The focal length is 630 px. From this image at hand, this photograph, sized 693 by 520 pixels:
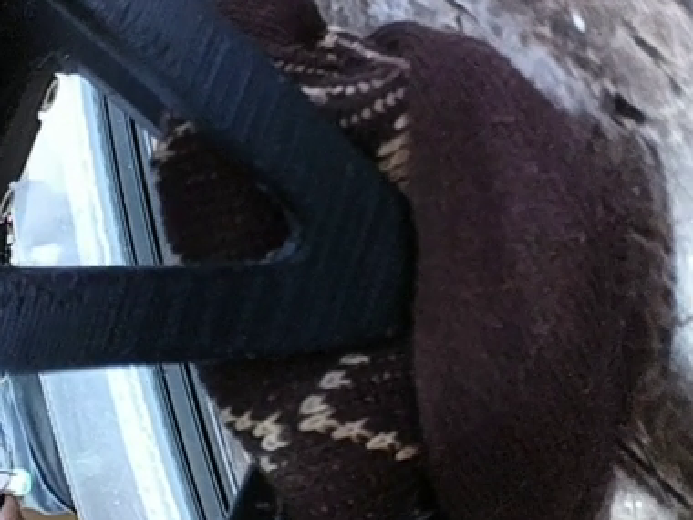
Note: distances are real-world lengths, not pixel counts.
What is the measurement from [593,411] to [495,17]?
4.8cm

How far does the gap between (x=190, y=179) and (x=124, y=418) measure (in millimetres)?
230

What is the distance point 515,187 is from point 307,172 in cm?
2.2

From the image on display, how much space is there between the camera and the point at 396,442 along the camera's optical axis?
63 mm

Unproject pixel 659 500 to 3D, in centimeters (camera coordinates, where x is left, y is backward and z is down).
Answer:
(-3.6, -6.3, 2.8)

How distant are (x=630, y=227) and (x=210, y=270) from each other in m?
0.04

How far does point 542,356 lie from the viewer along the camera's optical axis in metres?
0.06

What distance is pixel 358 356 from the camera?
67 millimetres

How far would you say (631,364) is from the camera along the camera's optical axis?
2.53 inches

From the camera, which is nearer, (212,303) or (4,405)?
(212,303)

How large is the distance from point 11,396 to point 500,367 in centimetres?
98.6

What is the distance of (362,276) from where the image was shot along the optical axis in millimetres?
68

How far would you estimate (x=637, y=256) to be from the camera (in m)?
0.06

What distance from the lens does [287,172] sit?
0.06 metres

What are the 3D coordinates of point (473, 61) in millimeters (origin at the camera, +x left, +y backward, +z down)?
(-14, -68, -23)

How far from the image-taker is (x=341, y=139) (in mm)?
65

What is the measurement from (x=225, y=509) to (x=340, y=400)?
0.14 metres

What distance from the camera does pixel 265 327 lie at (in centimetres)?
6.4

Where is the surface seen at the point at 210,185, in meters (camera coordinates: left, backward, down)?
(0.014, -0.065, -0.008)
